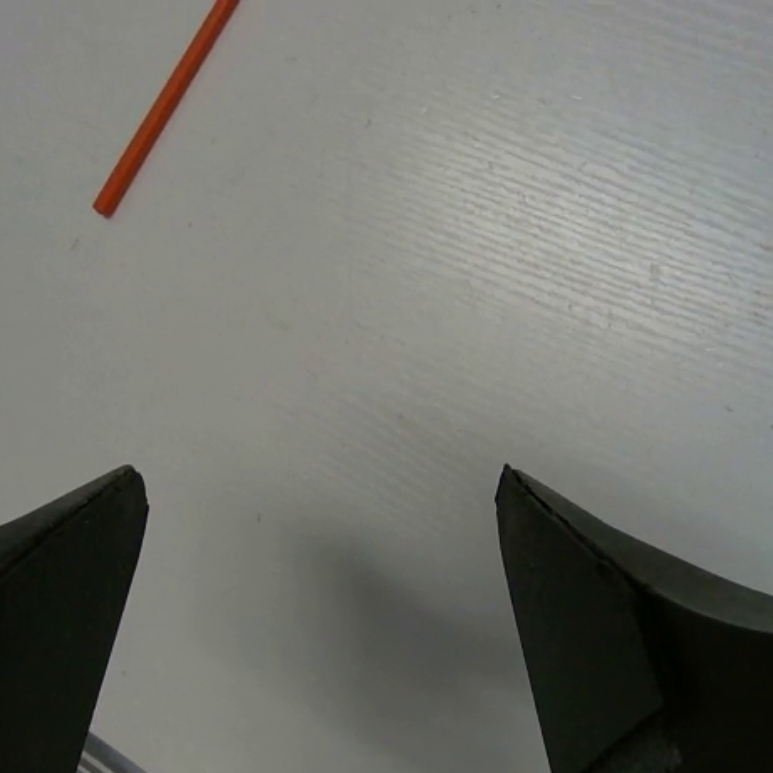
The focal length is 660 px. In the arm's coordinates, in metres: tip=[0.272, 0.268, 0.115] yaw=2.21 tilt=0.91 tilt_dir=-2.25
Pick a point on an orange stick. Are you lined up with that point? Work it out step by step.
Orange stick: at (140, 146)
Where the gripper would land if lowered straight down: (416, 452)
Offset right in the picture ~ -0.115 m
Offset up in the picture ~ 0.124 m
Picture right, in the arm's axes = (cos(yaw), sin(yaw)) = (cos(2.21), sin(2.21)) = (-0.597, 0.803)
Picture up, in the arm's axes = (-sin(yaw), cos(yaw)) = (-0.803, -0.597)
Move = offset right * picture right + offset up * picture up = -0.115 * (-0.597, 0.803) + 0.124 * (-0.803, -0.597) = (-0.031, -0.166) m
New position = tip + move = (0.272, 0.268) + (-0.031, -0.166) = (0.241, 0.102) m
Length of the move = sqrt((-0.031)**2 + (-0.166)**2) = 0.169 m
Lined up (within 0.02 m)? 0.169 >= 0.02, so no
